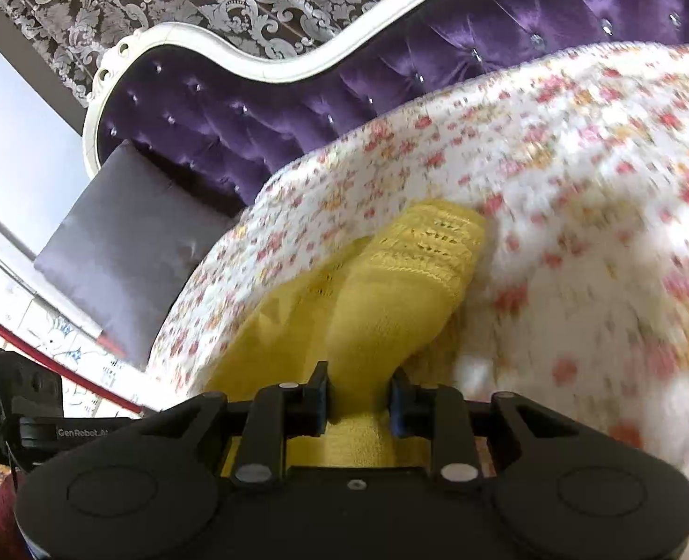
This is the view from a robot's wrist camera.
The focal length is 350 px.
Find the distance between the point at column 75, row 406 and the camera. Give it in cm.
Roughly 94.3 cm.
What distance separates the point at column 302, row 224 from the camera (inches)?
Around 18.9 in.
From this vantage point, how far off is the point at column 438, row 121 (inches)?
Somewhere near 16.2 in.
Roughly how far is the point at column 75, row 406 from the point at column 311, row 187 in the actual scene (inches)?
Roughly 46.7 in.
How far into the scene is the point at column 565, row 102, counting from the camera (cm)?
Its depth is about 26.7 cm.
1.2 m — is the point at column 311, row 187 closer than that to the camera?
yes
